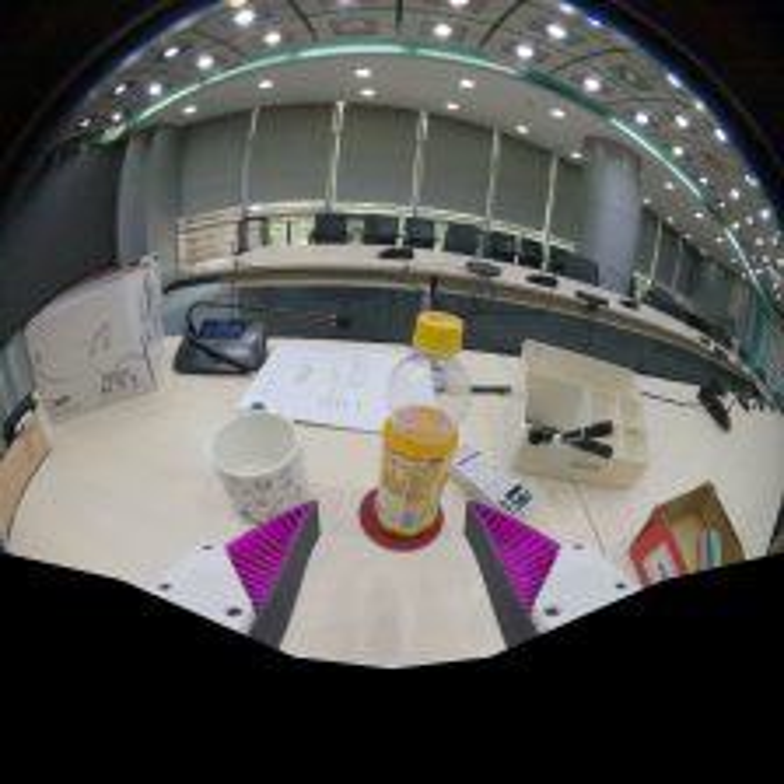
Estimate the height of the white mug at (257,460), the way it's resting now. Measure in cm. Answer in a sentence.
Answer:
I'd say 8.1 centimeters.
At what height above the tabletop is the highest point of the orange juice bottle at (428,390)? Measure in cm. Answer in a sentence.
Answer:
Its top is 21.5 centimeters up.
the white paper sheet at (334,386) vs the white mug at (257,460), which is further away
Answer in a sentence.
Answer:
I'd go with the white paper sheet.
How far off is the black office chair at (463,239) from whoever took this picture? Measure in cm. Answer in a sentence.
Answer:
That's 431.3 centimeters.
